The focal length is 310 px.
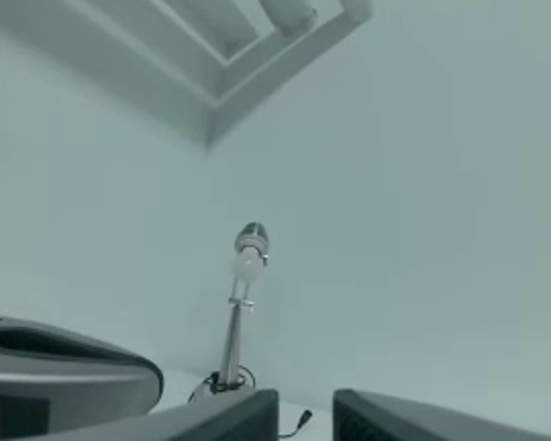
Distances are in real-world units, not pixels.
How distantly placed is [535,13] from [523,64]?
0.203m

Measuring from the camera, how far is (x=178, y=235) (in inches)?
35.61

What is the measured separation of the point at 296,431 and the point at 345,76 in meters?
0.899

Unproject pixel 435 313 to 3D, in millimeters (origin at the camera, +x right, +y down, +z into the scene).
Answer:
(347, 201, 600)

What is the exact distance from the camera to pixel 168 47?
864 millimetres

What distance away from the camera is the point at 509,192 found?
575 mm

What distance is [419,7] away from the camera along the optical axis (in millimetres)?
766

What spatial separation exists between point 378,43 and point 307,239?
60.4 centimetres

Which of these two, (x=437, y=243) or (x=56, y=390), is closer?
(x=56, y=390)

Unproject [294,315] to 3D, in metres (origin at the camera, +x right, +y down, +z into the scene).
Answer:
(0.047, 0.239, 0.750)

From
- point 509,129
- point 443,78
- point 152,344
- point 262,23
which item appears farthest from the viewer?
point 262,23

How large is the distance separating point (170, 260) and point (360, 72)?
0.762 metres

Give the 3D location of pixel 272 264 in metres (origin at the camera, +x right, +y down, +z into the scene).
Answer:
(-0.009, 0.116, 0.809)

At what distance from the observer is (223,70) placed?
1.062 metres

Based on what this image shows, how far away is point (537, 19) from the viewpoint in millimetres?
595

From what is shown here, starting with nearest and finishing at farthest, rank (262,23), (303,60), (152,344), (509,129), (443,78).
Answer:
(509,129) → (443,78) → (152,344) → (303,60) → (262,23)

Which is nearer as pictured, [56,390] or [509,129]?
[56,390]

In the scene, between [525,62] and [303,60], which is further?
[303,60]

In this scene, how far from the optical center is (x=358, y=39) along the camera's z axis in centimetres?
83.6

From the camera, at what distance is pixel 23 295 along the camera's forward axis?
53.4 cm

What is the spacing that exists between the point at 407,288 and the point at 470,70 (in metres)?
0.581

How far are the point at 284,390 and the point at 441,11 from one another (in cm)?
114.3

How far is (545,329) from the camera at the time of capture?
482 mm
